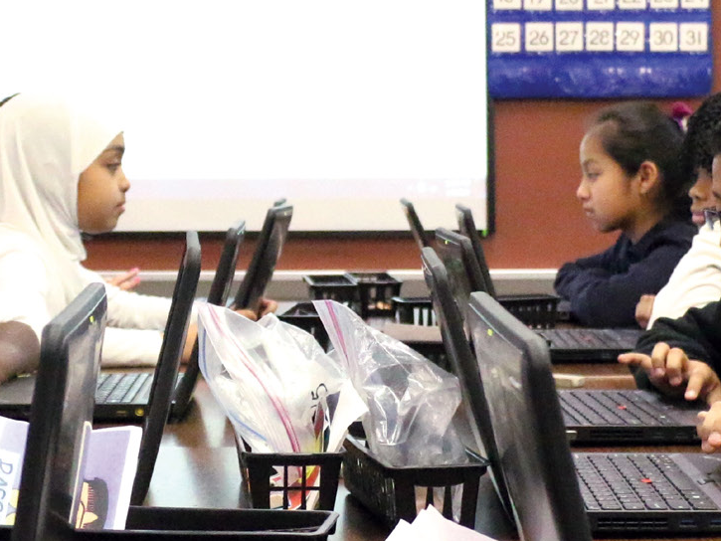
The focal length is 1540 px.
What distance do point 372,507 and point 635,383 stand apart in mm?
1079

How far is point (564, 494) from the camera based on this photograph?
0.73 m

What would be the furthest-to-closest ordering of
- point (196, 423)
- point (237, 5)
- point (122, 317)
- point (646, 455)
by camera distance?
1. point (237, 5)
2. point (122, 317)
3. point (196, 423)
4. point (646, 455)

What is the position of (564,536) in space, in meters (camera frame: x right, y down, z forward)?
(0.10, 0.13, 0.76)

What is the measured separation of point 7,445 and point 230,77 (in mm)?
3334

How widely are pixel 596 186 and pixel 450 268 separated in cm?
243

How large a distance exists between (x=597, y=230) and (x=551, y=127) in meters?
0.32

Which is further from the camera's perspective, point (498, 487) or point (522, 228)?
point (522, 228)

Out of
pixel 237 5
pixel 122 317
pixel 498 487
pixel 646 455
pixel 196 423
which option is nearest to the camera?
pixel 498 487

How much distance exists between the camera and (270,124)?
4493 mm

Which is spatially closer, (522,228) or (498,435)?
(498,435)

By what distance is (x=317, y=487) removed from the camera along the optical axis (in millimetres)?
1424

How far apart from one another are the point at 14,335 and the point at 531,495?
200 centimetres

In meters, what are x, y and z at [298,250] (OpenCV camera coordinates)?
(-0.18, -0.06, 4.49)

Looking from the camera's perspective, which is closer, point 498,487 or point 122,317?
point 498,487

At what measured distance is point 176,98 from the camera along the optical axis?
4481mm

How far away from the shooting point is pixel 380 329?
280cm

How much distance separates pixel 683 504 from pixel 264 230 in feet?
4.68

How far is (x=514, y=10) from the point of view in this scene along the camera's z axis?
446 centimetres

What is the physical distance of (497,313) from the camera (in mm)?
870

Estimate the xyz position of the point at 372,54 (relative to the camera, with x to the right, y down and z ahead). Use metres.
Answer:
(0.03, -0.63, 4.47)

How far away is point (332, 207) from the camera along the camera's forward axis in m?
4.48

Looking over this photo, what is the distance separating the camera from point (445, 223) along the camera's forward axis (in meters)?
4.42
